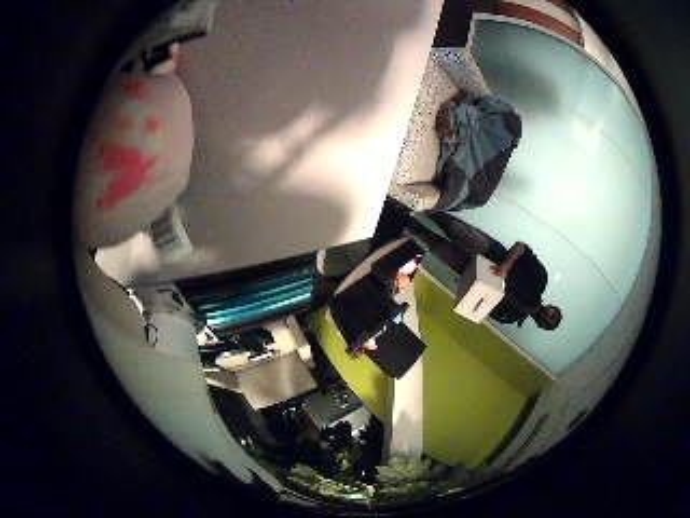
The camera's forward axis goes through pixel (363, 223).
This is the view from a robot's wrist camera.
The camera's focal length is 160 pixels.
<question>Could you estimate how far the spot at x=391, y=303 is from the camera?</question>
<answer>roughly 79.2 centimeters</answer>
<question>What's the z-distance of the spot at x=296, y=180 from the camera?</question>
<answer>roughly 14.9 centimeters</answer>
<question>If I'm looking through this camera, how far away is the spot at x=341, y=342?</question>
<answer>roughly 152.1 centimeters</answer>
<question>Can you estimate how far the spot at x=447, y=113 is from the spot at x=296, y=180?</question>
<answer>roughly 83.4 centimeters</answer>
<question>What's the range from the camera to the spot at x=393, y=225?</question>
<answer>roughly 180.0 centimeters</answer>
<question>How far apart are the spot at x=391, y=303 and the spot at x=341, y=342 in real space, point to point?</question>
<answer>roughly 125.2 centimeters</answer>
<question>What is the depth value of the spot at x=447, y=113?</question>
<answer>roughly 65.0 centimeters</answer>
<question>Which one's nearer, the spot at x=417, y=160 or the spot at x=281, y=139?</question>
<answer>the spot at x=281, y=139</answer>
